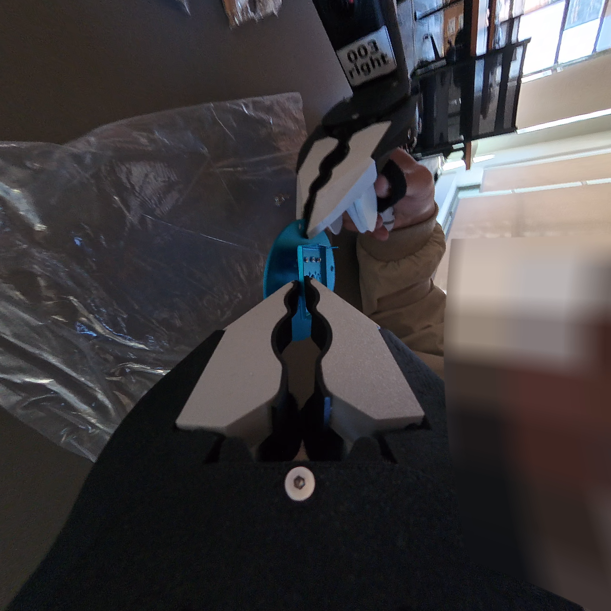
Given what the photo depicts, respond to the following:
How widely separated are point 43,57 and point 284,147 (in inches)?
6.64

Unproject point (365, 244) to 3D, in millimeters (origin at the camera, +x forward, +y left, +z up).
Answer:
(348, -82, 82)

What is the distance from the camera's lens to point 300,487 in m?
0.05

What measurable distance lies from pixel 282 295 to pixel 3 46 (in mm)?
151

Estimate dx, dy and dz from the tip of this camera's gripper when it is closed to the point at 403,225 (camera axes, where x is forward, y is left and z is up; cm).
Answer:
(14.5, -11.3, 7.8)

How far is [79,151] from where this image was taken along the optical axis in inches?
4.92

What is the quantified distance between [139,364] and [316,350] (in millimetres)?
213

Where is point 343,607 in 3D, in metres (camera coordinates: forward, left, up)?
(0.037, -0.005, -0.043)

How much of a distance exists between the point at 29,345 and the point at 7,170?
0.07 meters

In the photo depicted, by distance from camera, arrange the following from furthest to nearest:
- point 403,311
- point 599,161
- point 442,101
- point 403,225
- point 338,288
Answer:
point 599,161 → point 442,101 → point 403,311 → point 338,288 → point 403,225

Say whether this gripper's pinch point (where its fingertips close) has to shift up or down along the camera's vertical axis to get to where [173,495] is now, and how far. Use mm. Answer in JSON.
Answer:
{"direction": "down", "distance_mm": 50}

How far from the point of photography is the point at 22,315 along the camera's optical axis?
11.5 centimetres

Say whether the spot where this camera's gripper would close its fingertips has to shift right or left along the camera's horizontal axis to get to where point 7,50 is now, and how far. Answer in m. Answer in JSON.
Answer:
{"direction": "left", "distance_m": 0.122}

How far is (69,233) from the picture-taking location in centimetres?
12.6

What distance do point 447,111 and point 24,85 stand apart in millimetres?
2296

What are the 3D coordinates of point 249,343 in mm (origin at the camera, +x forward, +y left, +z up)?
(89, 20, -13)

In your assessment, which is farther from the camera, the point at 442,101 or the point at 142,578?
the point at 442,101

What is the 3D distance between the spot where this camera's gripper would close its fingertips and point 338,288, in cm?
22.1

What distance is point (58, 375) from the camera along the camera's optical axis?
12.7 centimetres

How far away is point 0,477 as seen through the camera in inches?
4.53

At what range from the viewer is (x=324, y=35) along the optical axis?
28.0 centimetres

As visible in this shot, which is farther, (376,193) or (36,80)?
(376,193)

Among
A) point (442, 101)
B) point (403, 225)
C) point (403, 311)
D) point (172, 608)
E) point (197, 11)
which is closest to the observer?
point (172, 608)

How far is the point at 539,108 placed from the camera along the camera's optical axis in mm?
4218

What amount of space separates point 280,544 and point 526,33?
651.2cm

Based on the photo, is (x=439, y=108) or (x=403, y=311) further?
(x=439, y=108)

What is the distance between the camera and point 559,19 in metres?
3.64
